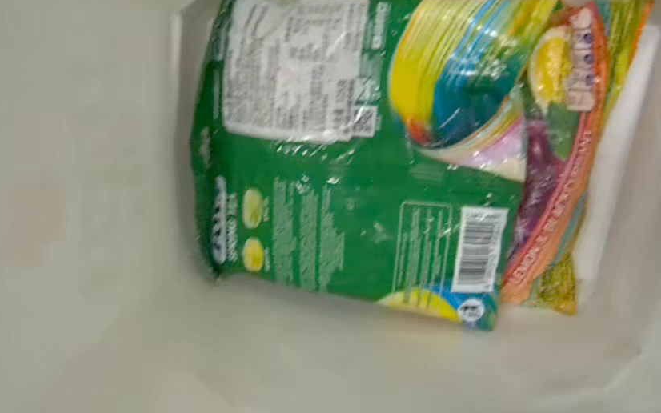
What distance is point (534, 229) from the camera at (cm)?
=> Approx. 24.5cm.
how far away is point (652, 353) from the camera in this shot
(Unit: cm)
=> Approx. 24.2cm.
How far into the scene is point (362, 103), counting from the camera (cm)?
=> Approx. 24.1cm.
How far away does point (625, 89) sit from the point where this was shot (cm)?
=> Approx. 24.7cm.
